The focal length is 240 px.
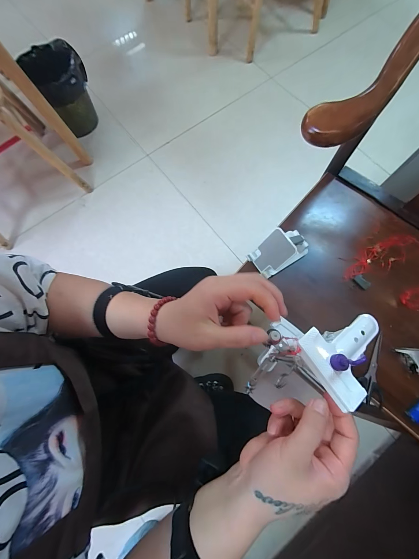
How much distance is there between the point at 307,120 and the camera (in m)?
0.35

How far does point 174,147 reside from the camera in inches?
44.73

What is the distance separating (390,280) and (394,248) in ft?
0.26

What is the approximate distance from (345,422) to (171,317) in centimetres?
20.2

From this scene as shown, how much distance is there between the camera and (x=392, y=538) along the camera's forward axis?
500mm

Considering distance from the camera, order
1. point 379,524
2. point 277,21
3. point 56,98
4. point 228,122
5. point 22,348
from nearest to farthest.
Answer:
point 22,348, point 379,524, point 56,98, point 228,122, point 277,21

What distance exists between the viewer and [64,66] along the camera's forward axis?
98.8 centimetres

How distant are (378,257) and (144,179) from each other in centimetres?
98.5

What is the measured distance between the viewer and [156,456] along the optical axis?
409 mm

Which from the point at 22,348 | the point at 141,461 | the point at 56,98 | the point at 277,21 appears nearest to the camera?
the point at 22,348

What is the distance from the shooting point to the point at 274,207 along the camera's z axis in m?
1.00

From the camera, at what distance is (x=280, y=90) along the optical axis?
121.0 centimetres

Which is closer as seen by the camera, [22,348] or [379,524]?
[22,348]

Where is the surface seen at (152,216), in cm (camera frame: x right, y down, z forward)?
(-25.0, -27.5, 104.0)

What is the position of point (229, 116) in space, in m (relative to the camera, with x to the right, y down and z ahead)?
(0.102, -0.818, 1.193)

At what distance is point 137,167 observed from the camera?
3.660 feet

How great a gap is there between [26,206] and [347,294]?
1345mm

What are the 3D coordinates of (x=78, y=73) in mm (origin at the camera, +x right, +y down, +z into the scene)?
(-552, -866, 998)

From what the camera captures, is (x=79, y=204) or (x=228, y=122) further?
(x=228, y=122)

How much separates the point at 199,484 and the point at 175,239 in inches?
32.20

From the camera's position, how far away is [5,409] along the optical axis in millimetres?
209

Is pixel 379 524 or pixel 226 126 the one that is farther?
pixel 226 126

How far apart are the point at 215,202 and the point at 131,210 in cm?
37.4
